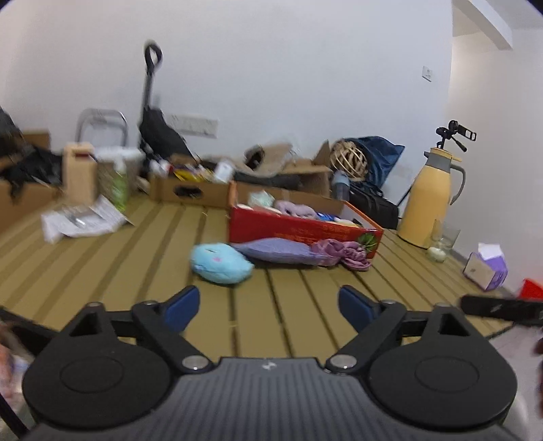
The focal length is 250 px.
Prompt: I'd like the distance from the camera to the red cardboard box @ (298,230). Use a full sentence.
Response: The red cardboard box @ (298,230) is at a depth of 49.0 centimetres.

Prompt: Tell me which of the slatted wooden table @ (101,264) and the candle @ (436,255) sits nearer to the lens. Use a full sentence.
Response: In the depth comparison of the slatted wooden table @ (101,264) and the candle @ (436,255), the closer one is the slatted wooden table.

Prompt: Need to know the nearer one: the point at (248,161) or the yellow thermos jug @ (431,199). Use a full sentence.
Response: Depth-wise, of the point at (248,161) and the yellow thermos jug @ (431,199), the nearer is the yellow thermos jug @ (431,199).

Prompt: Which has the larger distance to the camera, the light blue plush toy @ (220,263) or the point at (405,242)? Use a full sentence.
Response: Of the light blue plush toy @ (220,263) and the point at (405,242), the camera is farther from the point at (405,242).

